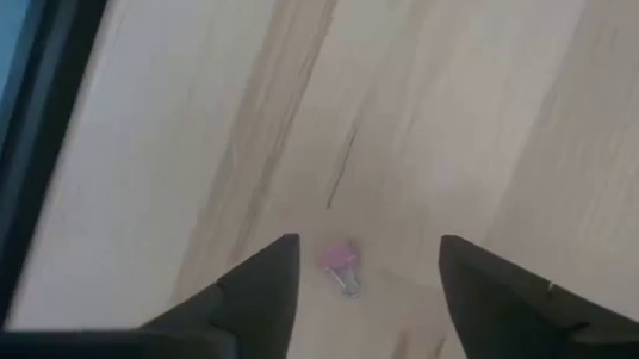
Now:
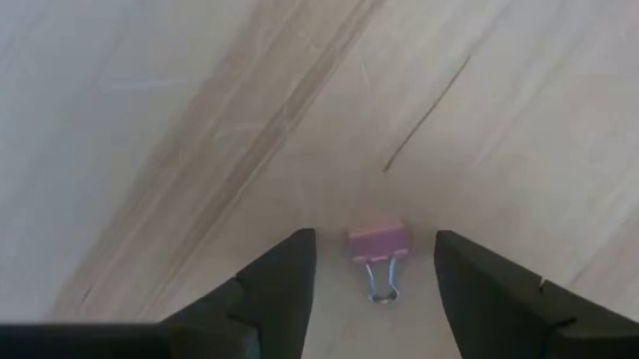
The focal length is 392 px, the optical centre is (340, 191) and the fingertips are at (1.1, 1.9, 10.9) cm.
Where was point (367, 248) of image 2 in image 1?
[330, 259]
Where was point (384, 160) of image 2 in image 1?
[327, 197]
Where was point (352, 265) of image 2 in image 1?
[325, 275]
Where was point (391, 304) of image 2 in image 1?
[357, 297]
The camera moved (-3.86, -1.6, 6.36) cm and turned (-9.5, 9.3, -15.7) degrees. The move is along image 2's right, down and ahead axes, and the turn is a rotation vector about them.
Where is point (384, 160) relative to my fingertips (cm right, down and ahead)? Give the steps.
In image 1: (327, 197)
Lens distortion: small
Corrected for the turn = (327, 197) rotated by (9.5, -9.3, 15.7) degrees = (270, 119)
Disparity in x = 270 - 384 = -114 px
Pixels from centre = 270 - 340 = -70 px
Depth = (focal length * move right - pixels from centre * move ahead) / disparity = (392 * (-3.86) - (-70) * 6.36) / (-114) = (-1513.12 - (-445.2)) / (-114) = -1067.92 / (-114) = 9.4 cm
Right of the camera = (x - centre x) * depth / focal length = (384 - 340) * 9.4 / 392 = 1.1 cm
Down from the camera = (y - centre y) * depth / focal length = (160 - 191) * 9.4 / 392 = -0.7 cm
From the fingertips = (right, down, depth) - fingertips = (1.1, -0.7, 9.4) - (1.1, 1.9, 10.9) = (0.0, -2.6, -1.5) cm
Between the fingers? no
